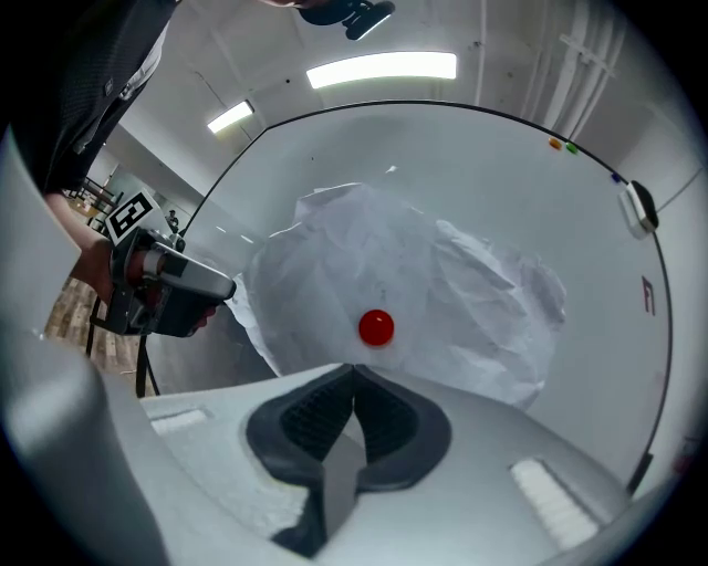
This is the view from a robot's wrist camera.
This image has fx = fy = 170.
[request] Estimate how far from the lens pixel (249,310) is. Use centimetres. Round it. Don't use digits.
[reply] sixteen centimetres
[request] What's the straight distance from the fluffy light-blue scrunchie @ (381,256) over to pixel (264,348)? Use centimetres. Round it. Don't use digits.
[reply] no fluffy light-blue scrunchie in this image
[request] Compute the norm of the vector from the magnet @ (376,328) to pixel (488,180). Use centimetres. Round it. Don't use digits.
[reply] twenty-three centimetres
